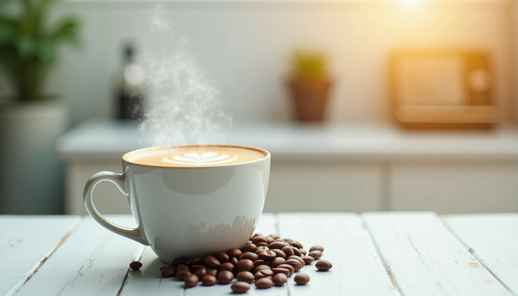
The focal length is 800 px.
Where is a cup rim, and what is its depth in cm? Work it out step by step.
Position in the image: (199, 145)
Edge pixels: (122, 156), (270, 154)
Size in pixels = √((270 − 122)² + (156 − 154)²) = 148 px
Actual size ≈ 9.3 cm
Distance = focal length × actual size ÷ size in pixels = 800 × 9.3 ÷ 148 = 50.3 cm
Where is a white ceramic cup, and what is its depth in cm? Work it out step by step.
Position in the image: (188, 204)
Edge pixels: (87, 209), (264, 201)
Size in pixels = √((264 − 87)² + (209 − 201)²) = 177 px
Actual size ≈ 10.8 cm
Distance = focal length × actual size ÷ size in pixels = 800 × 10.8 ÷ 177 = 48.8 cm
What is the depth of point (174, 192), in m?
0.484
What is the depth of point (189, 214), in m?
0.487
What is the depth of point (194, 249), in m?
0.496
